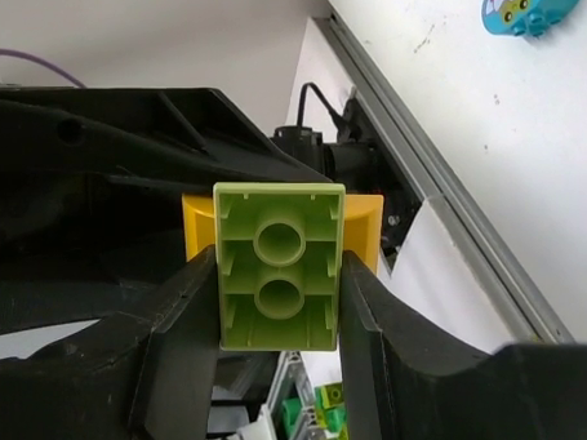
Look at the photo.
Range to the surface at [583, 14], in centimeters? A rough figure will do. 32
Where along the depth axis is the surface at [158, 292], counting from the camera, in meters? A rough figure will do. 0.11
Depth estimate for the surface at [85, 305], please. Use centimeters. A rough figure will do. 17
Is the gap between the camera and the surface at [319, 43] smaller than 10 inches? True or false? false
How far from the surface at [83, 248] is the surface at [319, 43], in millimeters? 607
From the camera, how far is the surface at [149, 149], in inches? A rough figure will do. 6
